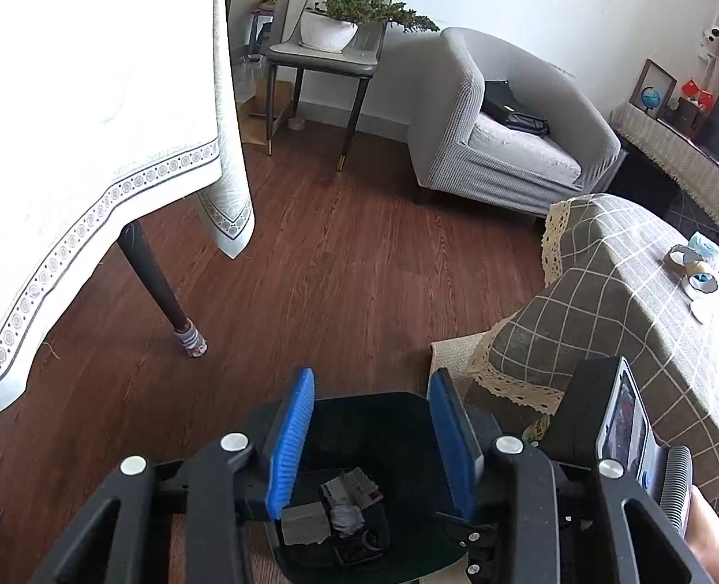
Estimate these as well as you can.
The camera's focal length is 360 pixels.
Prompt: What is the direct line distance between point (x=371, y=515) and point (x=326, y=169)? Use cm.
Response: 117.6 cm

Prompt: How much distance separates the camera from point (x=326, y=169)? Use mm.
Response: 1315 mm

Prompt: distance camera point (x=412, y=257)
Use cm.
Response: 105.7 cm

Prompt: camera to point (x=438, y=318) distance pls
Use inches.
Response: 35.7 in

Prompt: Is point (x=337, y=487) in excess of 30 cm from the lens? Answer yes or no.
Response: Yes

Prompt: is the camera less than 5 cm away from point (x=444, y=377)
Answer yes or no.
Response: No

